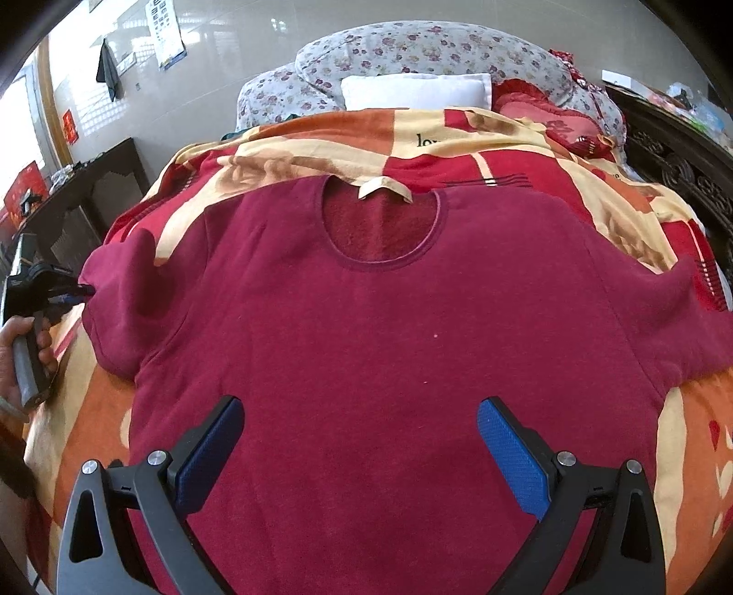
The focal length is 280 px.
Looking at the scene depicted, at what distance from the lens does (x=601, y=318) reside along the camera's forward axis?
124 millimetres

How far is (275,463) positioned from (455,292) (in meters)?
0.144

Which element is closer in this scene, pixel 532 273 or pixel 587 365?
pixel 587 365

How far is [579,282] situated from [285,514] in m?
0.219

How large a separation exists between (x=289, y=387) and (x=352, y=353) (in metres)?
0.041

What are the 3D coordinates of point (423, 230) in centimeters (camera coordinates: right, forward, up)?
(4.5, 19.3, 6.1)

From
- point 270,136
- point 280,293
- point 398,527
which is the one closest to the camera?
point 398,527

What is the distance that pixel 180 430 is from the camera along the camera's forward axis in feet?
0.474

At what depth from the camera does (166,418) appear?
0.149 m

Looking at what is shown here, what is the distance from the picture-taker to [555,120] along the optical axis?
18.90 inches

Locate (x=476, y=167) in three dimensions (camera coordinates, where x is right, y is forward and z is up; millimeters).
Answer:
(145, 298, 187)

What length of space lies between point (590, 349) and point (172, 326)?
0.972 feet

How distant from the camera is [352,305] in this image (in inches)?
6.84

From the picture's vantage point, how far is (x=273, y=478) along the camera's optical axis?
12.8 centimetres

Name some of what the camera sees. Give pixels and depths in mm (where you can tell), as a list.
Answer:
- cream neck label (383, 183): 214 mm
- white pillow (412, 92): 531 mm
- floral quilt (412, 50)
- dark red shirt (380, 329): 163 mm

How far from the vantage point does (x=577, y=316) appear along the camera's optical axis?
132 millimetres

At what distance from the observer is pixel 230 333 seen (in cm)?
18.0

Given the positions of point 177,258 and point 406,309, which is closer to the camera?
point 406,309
